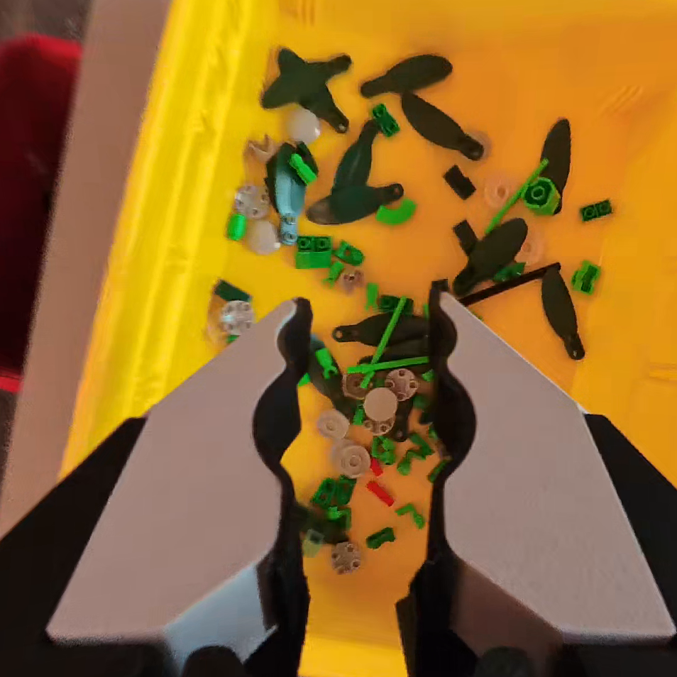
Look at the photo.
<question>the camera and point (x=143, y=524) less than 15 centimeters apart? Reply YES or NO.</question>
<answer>YES</answer>
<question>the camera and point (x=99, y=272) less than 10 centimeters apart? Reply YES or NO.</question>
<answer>NO</answer>
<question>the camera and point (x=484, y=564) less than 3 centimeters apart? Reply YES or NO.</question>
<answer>NO</answer>
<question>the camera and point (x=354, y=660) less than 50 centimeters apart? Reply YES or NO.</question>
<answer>YES</answer>
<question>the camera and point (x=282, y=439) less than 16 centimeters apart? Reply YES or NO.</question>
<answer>YES</answer>
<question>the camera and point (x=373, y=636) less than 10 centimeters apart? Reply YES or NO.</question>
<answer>NO</answer>
